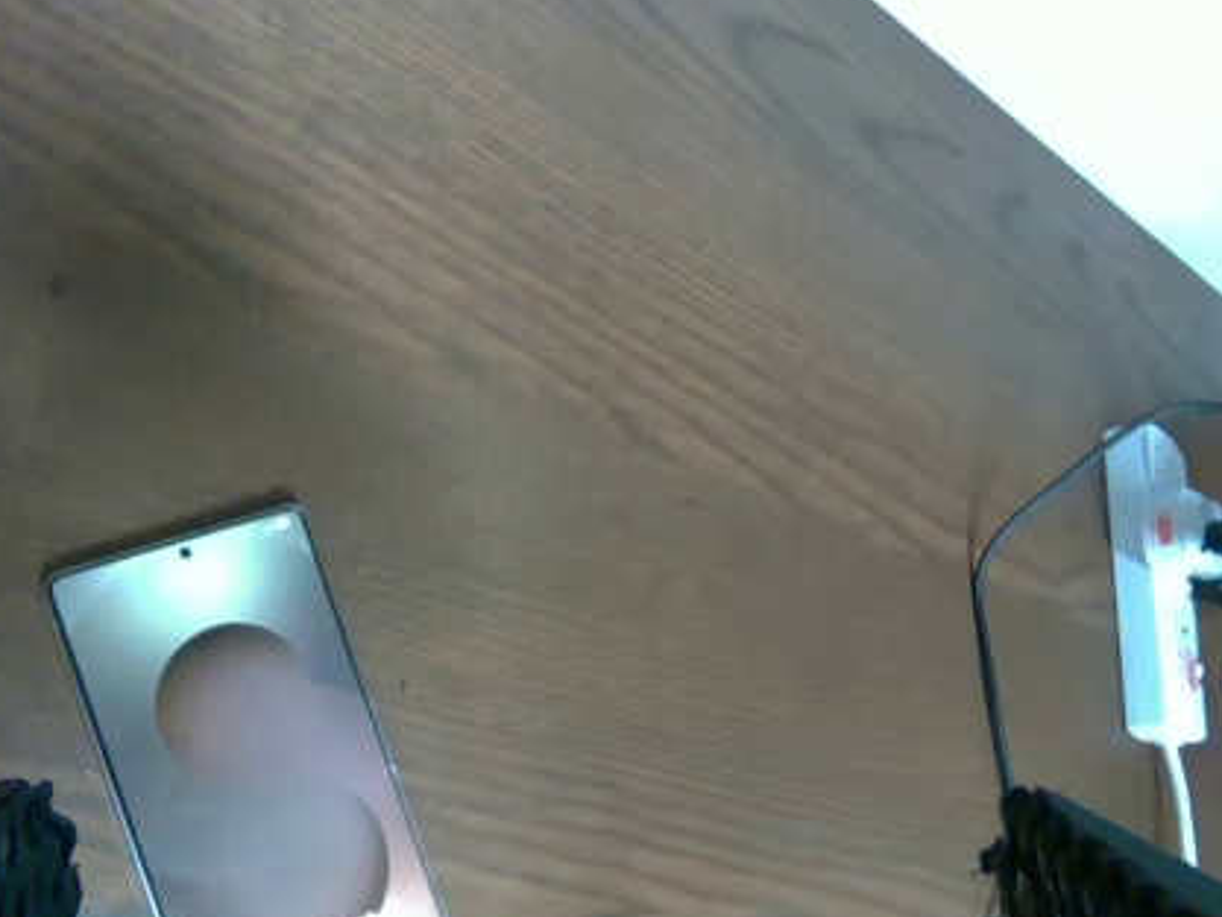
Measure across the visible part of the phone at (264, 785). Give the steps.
Real size ≈ 7.7 cm
Edge pixels: (127, 834), (384, 744)
Size in pixels = √((384 − 127)² + (834 − 744)²) = 272 px
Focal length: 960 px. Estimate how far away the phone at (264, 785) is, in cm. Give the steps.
Distance from the camera = focal length × real size ÷ size in pixels = 960 × 7.7 ÷ 272 = 27.2 cm
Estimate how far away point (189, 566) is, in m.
0.278
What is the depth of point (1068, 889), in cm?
8.5
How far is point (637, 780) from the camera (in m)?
0.365
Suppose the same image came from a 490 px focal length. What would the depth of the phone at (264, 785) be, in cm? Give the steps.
Distance from the camera = focal length × real size ÷ size in pixels = 490 × 7.7 ÷ 272 = 13.9 cm
